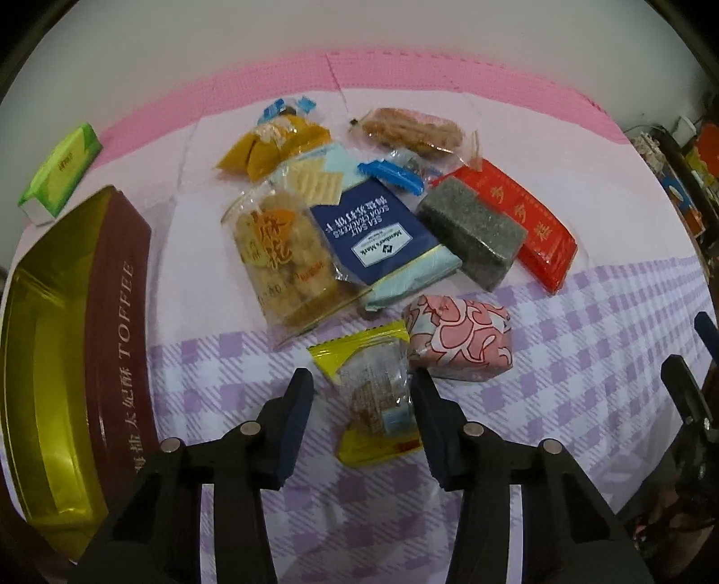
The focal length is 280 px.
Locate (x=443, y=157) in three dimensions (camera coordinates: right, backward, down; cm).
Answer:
(6.0, -17.0, -10.5)

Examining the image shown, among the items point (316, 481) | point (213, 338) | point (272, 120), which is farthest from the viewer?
point (272, 120)

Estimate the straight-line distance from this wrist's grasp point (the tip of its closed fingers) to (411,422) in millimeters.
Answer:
40

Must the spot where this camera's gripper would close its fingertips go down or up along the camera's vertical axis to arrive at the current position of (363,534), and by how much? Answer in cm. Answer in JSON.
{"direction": "down", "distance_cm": 7.3}

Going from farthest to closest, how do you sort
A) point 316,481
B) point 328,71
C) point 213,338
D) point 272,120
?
point 328,71
point 272,120
point 213,338
point 316,481

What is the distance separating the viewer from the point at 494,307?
0.112 m

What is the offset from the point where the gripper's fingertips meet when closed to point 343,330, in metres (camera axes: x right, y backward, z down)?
(-0.008, -0.001, -0.022)

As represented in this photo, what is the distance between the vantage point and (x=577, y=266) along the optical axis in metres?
0.151

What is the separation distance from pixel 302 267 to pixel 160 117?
1.119ft

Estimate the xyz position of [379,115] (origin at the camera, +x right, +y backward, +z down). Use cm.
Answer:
(1.6, -18.1, -14.9)

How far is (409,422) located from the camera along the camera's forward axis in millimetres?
98

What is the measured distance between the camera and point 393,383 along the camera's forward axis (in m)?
0.100

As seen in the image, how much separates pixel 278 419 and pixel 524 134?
0.323 meters

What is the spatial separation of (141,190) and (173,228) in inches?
3.21

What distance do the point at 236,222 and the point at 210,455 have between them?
116mm

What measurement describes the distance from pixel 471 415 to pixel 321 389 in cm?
7.3

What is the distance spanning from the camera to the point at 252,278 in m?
0.126

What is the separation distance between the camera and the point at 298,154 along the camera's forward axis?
0.149 meters

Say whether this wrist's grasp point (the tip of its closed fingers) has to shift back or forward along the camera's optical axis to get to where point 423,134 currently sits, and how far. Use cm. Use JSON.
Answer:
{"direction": "forward", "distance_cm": 3.9}

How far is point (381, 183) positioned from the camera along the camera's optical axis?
13.7 centimetres

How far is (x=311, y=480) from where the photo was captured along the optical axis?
0.105m

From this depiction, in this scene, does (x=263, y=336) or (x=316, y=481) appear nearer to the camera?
(x=316, y=481)

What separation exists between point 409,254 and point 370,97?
0.676 feet

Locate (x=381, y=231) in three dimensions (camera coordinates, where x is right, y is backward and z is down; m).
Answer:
(0.010, -0.126, -0.034)

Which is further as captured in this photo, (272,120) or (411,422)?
(272,120)

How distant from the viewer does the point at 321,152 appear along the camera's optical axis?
148 millimetres

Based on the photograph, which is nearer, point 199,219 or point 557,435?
point 557,435
